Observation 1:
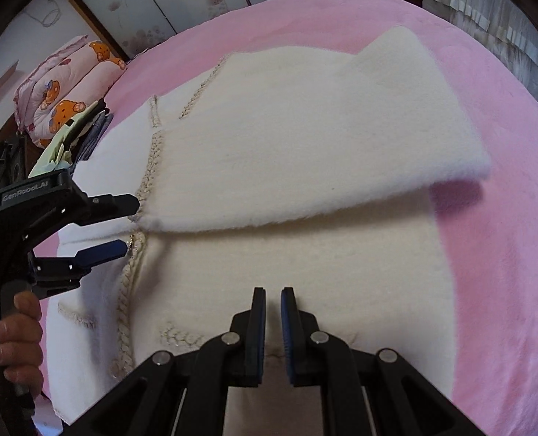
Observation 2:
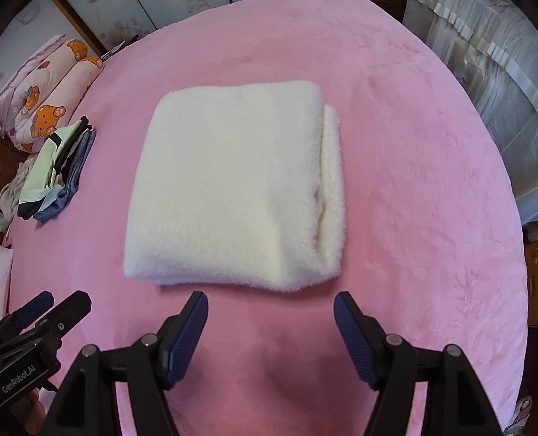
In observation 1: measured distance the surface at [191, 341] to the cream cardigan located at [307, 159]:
16.4 cm
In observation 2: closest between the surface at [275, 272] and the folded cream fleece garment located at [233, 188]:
the surface at [275, 272]
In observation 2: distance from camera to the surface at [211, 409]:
20.1 cm
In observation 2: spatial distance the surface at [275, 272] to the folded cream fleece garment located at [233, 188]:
9.7 cm
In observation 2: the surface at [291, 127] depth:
25.4 cm
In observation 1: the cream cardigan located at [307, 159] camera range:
16.3 cm
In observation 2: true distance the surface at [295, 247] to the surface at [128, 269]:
18.6 cm
